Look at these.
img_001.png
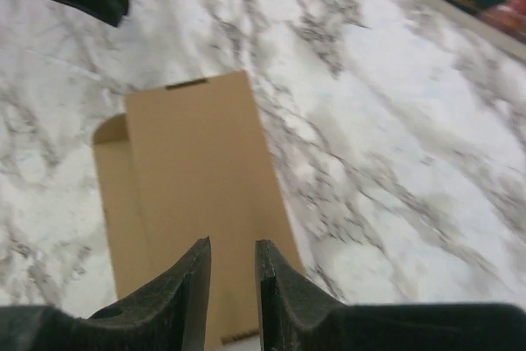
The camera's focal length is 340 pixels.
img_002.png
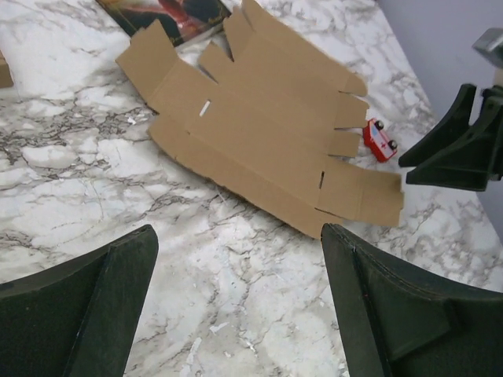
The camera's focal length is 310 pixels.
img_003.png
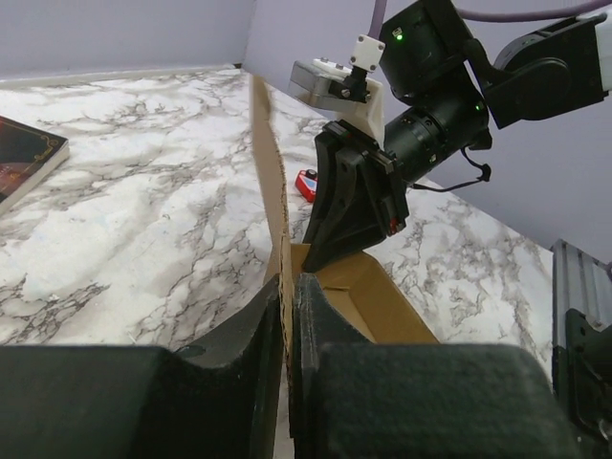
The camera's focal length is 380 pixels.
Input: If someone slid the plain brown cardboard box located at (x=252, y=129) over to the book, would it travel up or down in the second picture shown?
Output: Up
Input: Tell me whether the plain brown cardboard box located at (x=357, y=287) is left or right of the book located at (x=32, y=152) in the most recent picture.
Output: Right
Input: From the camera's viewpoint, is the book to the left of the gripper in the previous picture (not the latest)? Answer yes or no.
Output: Yes
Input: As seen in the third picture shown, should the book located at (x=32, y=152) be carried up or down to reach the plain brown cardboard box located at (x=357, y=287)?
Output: Down
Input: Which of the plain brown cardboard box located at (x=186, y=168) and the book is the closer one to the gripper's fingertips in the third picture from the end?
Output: The plain brown cardboard box
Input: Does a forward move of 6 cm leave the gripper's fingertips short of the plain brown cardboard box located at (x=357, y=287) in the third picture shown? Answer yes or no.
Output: Yes
